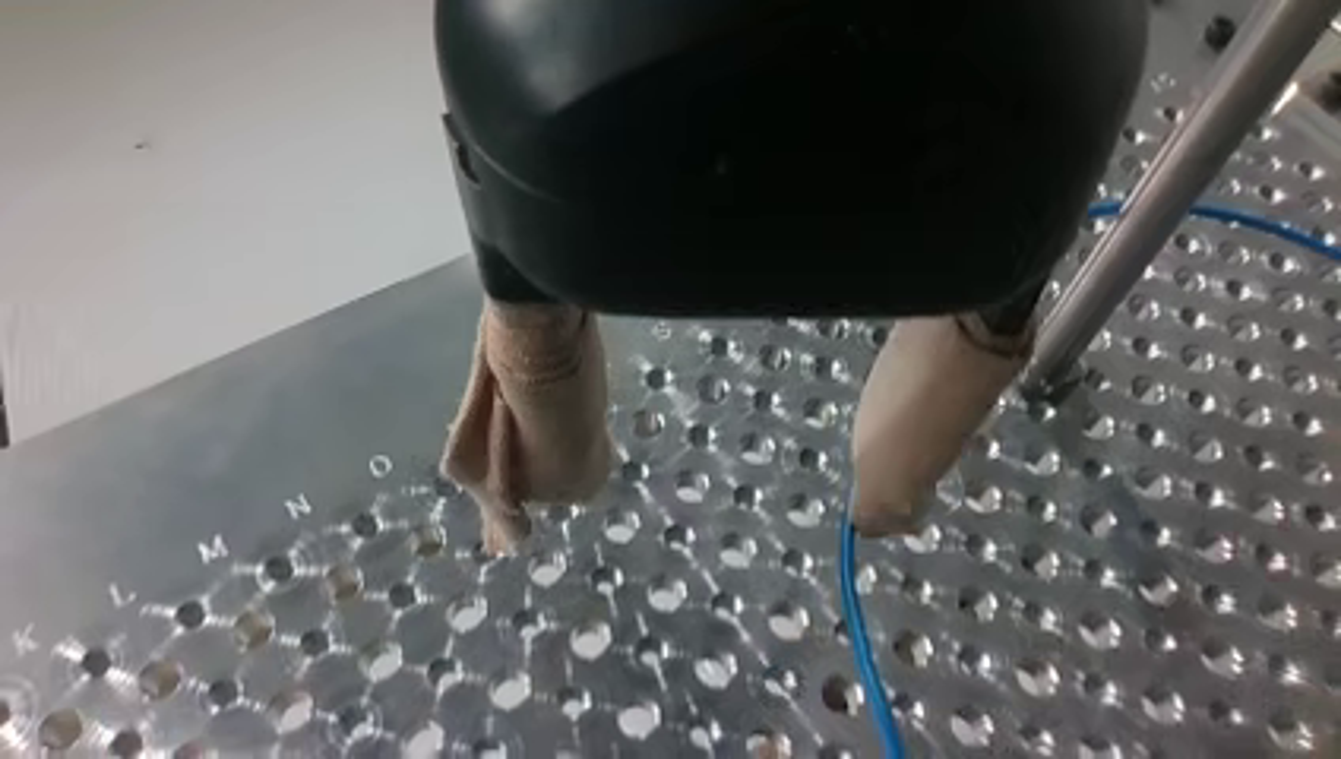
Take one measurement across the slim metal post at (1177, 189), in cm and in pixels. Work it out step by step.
Real size ~ 1.1 cm
Opposite edges: (1149, 169), (1195, 202)
Apparent size = sqrt((1195 - 1149)**2 + (202 - 169)**2) = 57 px
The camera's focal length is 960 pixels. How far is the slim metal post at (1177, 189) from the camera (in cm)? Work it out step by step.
Depth = focal length * real size / apparent size = 960 * 1.1 / 57 = 18.5 cm
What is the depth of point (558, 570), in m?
0.223
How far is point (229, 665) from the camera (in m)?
0.207
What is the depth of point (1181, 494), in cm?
24.4
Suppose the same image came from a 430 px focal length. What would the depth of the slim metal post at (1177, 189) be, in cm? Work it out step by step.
Depth = focal length * real size / apparent size = 430 * 1.1 / 57 = 8.3 cm
